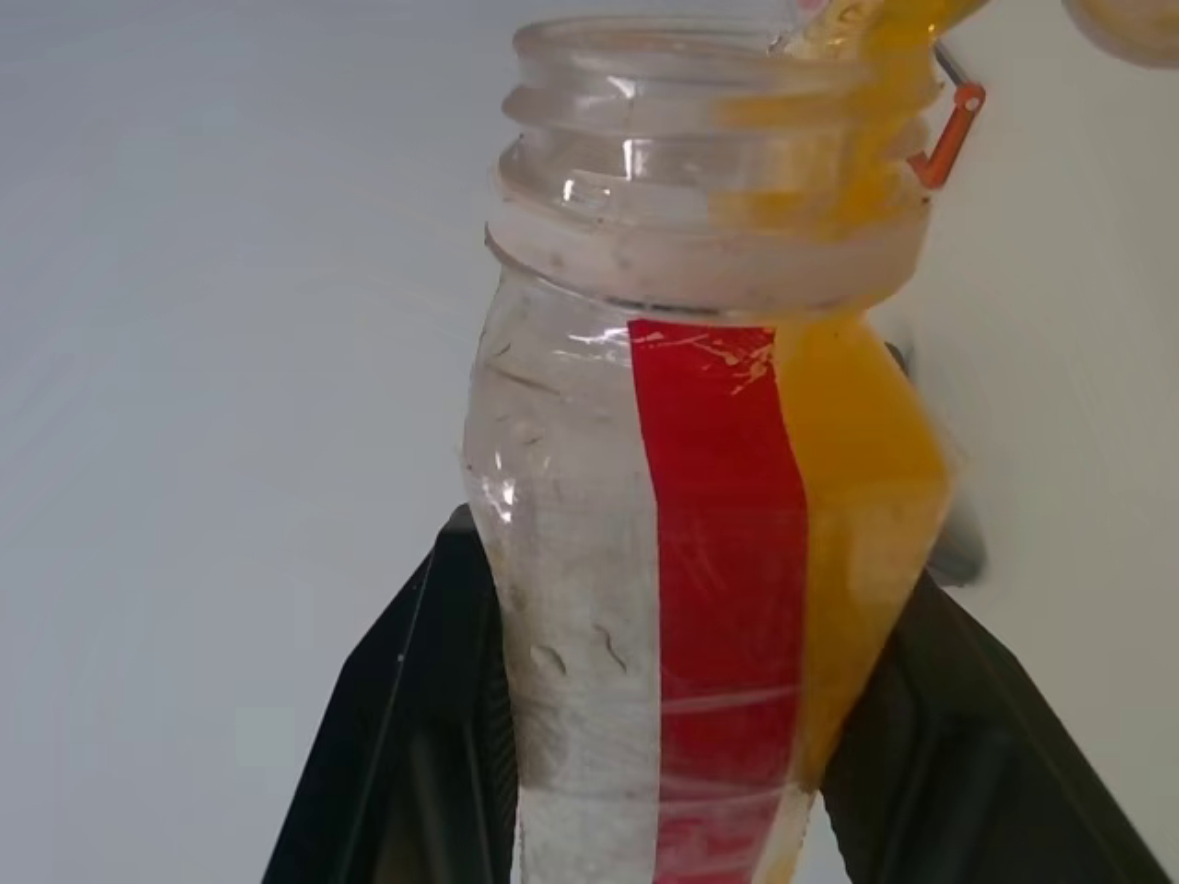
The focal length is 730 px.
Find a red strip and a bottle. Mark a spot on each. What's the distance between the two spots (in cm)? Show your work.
Red strip: pixel (730, 496), depth ≈ 6.2 cm
Bottle: pixel (730, 544), depth ≈ 6.2 cm
Offset in the image plane ≈ 0.4 cm
Depth offset = 6.2 - 6.2 = 0.0 cm
Straight-line distance = √(offset in the image plane² + depth offset²) = √(0.4² + 0.0²) = 0.4 cm
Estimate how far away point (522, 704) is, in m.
0.073
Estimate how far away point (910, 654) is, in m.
0.063
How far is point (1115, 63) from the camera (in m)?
0.310
